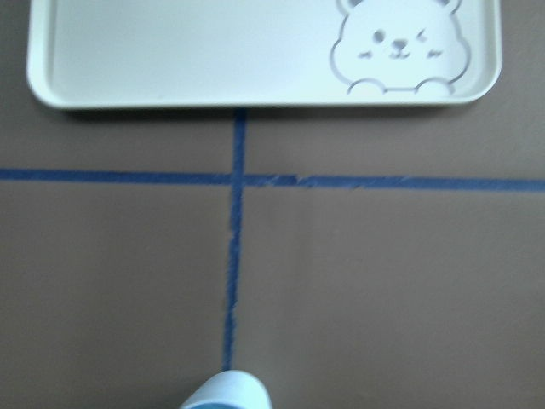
Operator: In this picture, how far from the camera is the spot at pixel (100,129) (centimetres)?
Robot: 32.7
Operator: How far is the spot at pixel (407,279) from me, looking through this camera (centimetres)?
Robot: 31.1
Operator: Estimate the camera's range to the spot at pixel (394,229). Use centimetres.
Robot: 31.4
Operator: I want to know how far the spot at pixel (375,18) is from the camera. Use centimetres.
Robot: 32.6
Operator: Range to the spot at pixel (329,52) (centimetres)?
Robot: 32.5
